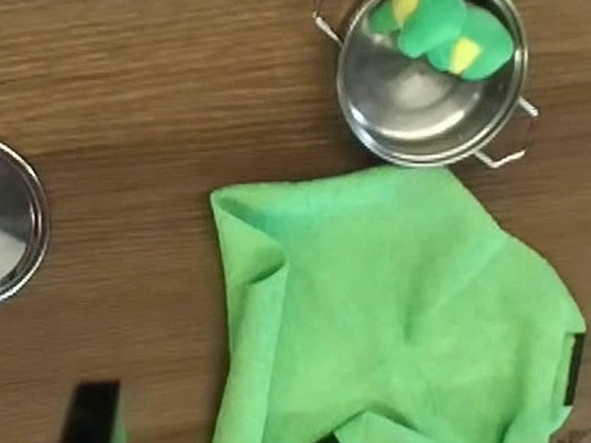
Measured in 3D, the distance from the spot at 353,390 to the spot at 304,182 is 4.7 inches.
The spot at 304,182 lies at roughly 21.5 inches from the camera.
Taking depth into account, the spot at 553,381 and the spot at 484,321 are 2.2 inches apart.
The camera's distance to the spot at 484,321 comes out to 22.8 inches.
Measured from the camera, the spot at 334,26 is 20.7 inches away.
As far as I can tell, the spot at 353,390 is 22.4 inches from the camera.
